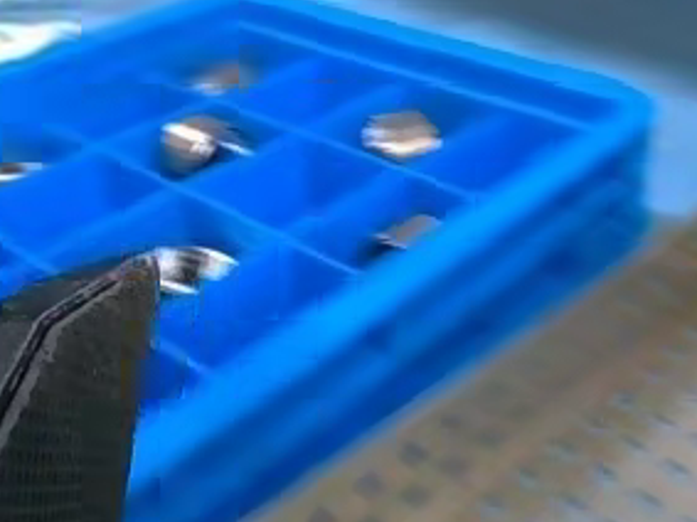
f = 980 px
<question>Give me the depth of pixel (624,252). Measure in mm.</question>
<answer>~345 mm</answer>
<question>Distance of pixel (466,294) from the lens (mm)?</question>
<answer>~271 mm</answer>
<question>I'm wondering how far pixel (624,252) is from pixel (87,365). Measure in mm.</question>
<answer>~288 mm</answer>
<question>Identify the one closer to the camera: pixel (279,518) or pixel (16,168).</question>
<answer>Pixel (279,518)</answer>
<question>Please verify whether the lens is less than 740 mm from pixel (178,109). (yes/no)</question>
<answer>Yes</answer>
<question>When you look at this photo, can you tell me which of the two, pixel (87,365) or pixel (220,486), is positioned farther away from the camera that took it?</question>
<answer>Pixel (220,486)</answer>
